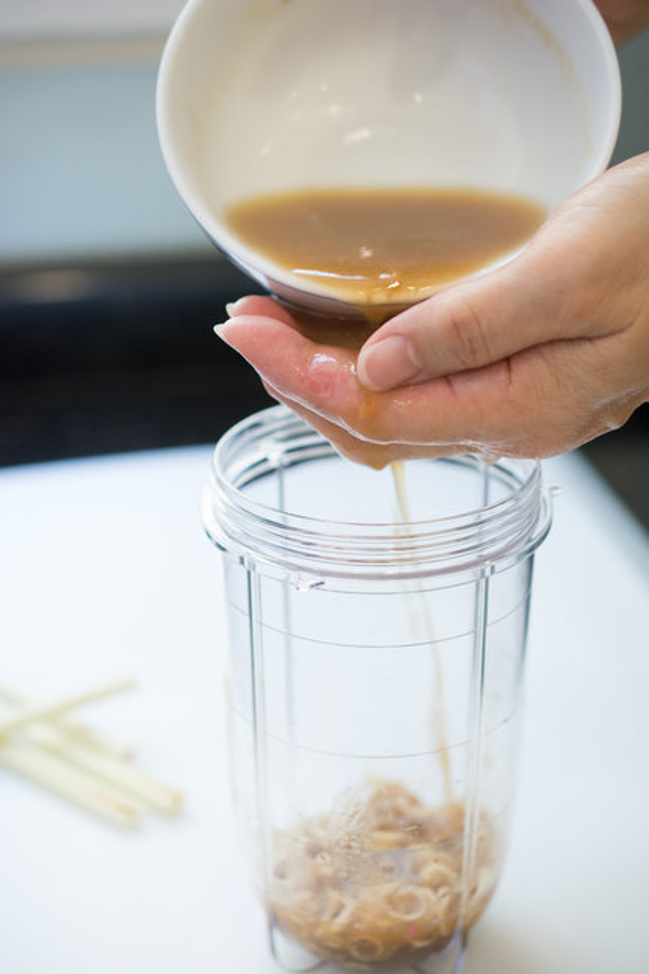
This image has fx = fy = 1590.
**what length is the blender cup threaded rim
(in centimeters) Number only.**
9.5

